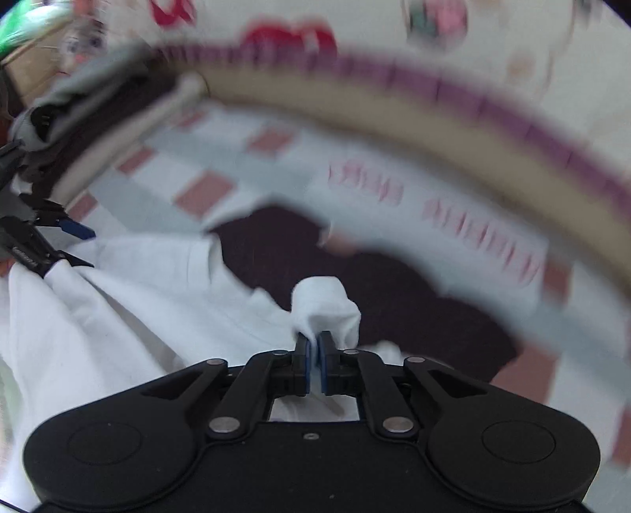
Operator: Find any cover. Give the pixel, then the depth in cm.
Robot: (394, 47), 26.3 cm
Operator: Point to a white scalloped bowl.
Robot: Not in view.
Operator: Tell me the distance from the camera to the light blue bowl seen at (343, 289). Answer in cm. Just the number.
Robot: Not in the image.
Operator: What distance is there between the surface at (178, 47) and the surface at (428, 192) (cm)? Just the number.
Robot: 56.7
